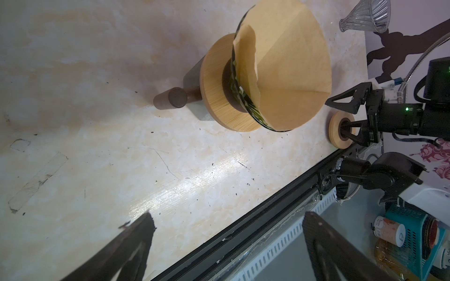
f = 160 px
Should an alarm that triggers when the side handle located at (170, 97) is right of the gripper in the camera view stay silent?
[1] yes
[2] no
[1] yes
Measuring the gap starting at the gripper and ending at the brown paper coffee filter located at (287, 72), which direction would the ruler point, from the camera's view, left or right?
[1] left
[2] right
[2] right
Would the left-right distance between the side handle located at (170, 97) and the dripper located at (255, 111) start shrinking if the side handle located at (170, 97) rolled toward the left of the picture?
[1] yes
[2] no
[2] no
